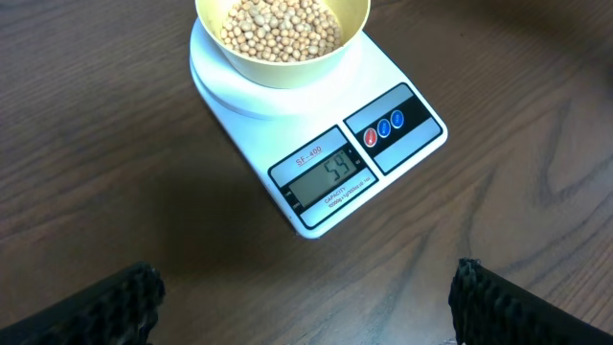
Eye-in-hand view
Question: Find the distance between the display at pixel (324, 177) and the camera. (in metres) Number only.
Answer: 0.236

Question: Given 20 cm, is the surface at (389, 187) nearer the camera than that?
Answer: no

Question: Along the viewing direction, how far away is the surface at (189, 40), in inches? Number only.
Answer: 11.7

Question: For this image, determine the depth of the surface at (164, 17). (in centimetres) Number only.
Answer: 30.5

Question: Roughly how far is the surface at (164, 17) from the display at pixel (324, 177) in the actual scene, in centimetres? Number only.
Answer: 23.1

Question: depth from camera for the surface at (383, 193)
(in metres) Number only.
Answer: 0.253

